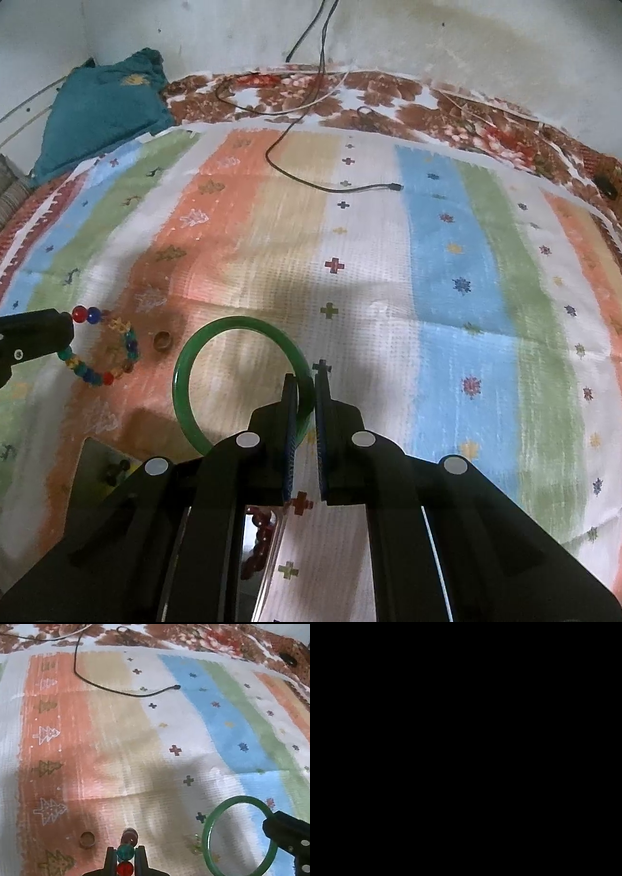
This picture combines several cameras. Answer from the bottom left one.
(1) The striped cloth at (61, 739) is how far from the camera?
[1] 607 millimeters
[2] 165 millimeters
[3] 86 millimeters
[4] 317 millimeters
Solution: [4] 317 millimeters
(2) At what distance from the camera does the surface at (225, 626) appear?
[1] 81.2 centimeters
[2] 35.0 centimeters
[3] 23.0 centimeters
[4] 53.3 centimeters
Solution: [1] 81.2 centimeters
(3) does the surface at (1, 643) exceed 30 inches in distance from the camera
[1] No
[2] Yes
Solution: [1] No
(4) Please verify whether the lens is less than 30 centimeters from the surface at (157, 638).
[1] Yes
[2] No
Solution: [2] No
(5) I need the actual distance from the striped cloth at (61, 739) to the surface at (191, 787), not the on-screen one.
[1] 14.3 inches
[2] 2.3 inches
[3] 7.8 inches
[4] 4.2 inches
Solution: [3] 7.8 inches
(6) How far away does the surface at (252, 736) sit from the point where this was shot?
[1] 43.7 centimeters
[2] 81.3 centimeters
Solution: [1] 43.7 centimeters
